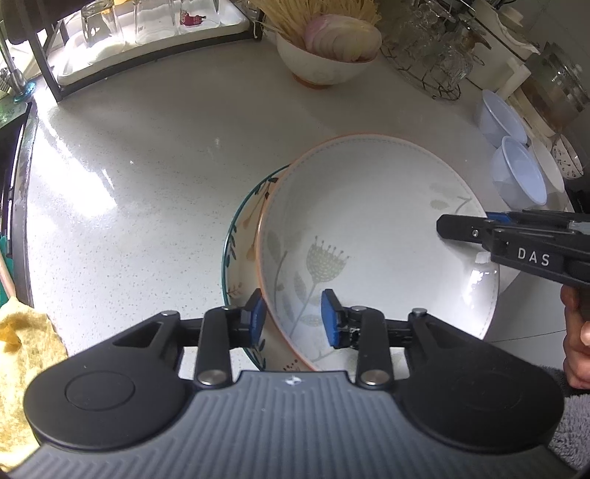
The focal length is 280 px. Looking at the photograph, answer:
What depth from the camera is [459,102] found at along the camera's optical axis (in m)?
0.39

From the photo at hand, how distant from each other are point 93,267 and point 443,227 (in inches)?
11.13

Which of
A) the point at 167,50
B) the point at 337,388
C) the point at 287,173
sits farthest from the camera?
the point at 167,50

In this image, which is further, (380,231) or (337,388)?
(380,231)

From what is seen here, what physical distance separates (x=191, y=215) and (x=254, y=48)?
26.0 cm

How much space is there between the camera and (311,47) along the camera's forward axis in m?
0.22

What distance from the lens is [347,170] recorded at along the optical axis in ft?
0.64

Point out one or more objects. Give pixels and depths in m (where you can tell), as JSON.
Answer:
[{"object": "green-rimmed plate", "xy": [240, 236], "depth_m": 0.162}, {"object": "white orange-rimmed flower plate", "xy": [372, 236], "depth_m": 0.207}, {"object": "glass tray", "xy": [148, 41]}, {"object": "yellow cloth", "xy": [22, 354]}]

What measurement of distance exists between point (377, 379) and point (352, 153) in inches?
6.44

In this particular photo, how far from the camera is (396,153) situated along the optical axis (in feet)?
0.64

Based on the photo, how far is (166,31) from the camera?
283mm

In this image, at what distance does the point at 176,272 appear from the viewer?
195 millimetres

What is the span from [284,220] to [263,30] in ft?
1.00

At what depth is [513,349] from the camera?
0.23m

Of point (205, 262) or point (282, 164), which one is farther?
point (282, 164)

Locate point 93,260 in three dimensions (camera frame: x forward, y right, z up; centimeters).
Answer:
(18.0, -16.4, -2.3)

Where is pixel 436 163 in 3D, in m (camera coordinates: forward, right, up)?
(0.196, 0.114, 0.055)

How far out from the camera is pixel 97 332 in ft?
0.53
